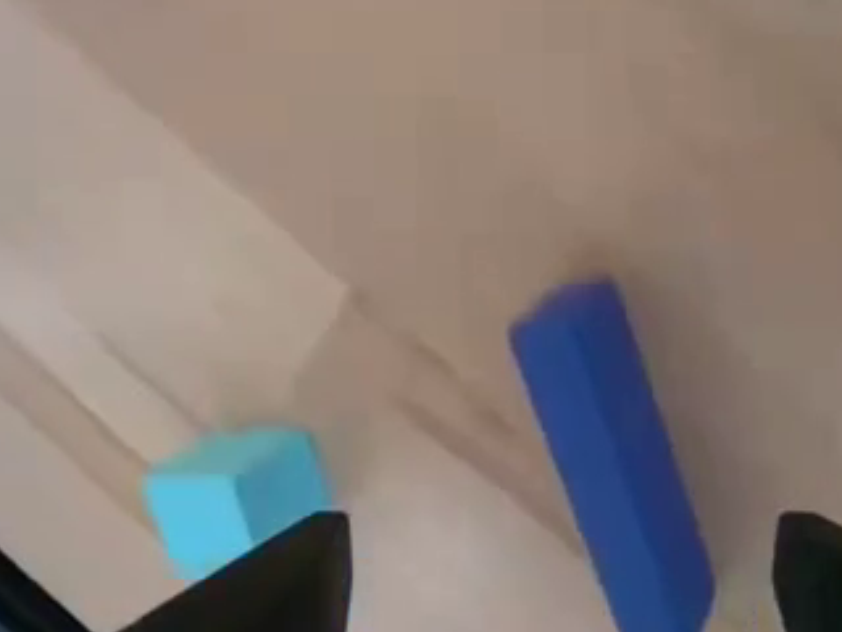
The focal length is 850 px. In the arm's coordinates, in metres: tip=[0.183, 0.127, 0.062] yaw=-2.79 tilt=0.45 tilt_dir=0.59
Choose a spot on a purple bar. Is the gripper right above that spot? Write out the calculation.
Purple bar: at (611, 464)
Where the gripper would land: (708, 340)
Error right in the picture ≈ -0.009 m
Error up in the picture ≈ -0.016 m
Picture right, in the arm's axes = (cos(yaw), sin(yaw)) = (cos(-2.79), sin(-2.79)) = (-0.939, -0.344)
Picture up, in the arm's axes = (-sin(yaw), cos(yaw)) = (0.344, -0.939)
Move = error right × picture right + error up × picture up = -0.009 × (-0.939, -0.344) + (-0.016) × (0.344, -0.939) = (0.003, 0.018) m
Goal = tip + move = (0.183, 0.127) + (0.003, 0.018) = (0.186, 0.145) m
Length of the move = √(0.003² + 0.018²) = 0.018 m
Lined up (within 0.02 m)? 0.018 < 0.02, so yes
